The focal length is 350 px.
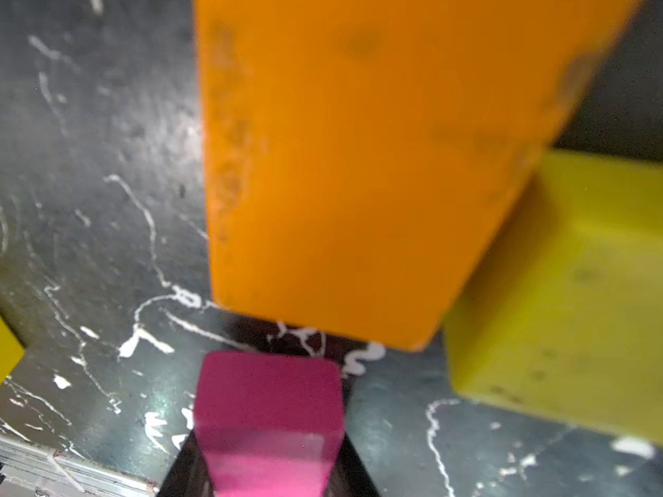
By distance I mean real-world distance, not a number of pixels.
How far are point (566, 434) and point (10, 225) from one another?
12.3 centimetres

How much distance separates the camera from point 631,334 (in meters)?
0.041

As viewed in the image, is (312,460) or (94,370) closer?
(312,460)

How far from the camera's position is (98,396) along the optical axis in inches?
4.44

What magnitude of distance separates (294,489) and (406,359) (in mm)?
42

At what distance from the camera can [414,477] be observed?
0.365 feet

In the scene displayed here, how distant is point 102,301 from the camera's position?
7.6 cm

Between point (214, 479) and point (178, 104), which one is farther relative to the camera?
point (214, 479)

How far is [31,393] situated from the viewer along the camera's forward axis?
12.2 centimetres

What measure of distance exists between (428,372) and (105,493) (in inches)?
9.70

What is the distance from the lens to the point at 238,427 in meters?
0.068

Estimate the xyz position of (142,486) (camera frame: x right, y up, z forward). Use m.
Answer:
(-0.104, -0.122, 0.183)

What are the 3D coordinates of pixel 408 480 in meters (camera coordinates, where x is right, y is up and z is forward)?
(0.022, -0.065, 0.113)

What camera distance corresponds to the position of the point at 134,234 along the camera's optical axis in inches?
2.41

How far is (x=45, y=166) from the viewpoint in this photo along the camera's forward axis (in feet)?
0.174

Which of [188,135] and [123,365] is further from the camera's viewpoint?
[123,365]

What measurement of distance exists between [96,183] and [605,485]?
0.126m

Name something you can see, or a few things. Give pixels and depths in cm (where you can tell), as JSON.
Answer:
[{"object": "yellow block", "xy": [631, 313], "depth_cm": 4.0}, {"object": "orange block", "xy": [373, 109]}, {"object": "magenta block", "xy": [268, 427], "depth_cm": 6.8}]
